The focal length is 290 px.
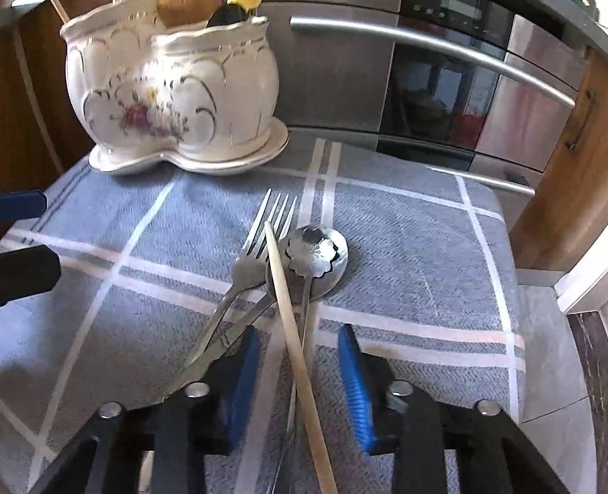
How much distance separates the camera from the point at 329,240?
6.70 inches

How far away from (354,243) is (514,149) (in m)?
0.500

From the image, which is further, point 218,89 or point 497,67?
point 497,67

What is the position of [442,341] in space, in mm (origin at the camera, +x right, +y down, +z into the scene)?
(75, 50, 139)

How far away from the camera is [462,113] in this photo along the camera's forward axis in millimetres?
416

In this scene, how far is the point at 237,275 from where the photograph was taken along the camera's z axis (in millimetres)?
164

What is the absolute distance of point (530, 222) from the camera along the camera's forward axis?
576mm

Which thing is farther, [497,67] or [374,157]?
[497,67]

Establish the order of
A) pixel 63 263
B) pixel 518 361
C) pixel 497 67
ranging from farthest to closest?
pixel 497 67 > pixel 63 263 > pixel 518 361

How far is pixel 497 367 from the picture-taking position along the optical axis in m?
0.126

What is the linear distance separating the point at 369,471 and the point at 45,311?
21.1 centimetres

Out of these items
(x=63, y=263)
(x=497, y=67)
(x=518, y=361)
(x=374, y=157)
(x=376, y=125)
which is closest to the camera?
(x=518, y=361)

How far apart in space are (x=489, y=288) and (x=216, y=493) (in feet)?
0.626

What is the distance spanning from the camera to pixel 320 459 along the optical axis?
0.323ft

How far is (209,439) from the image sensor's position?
6.0 cm

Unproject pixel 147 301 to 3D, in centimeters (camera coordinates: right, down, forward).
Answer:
(-8.9, 3.0, 14.8)

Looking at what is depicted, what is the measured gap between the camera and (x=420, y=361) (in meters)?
0.132

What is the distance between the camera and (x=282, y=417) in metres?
0.113

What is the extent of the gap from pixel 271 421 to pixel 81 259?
0.168 metres

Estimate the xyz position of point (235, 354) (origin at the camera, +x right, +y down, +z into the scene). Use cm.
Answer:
(-2.4, 3.8, 9.7)

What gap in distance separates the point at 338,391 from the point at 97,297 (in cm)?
15.0

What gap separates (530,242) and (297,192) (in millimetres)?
750

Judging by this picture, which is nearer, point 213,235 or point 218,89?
point 218,89
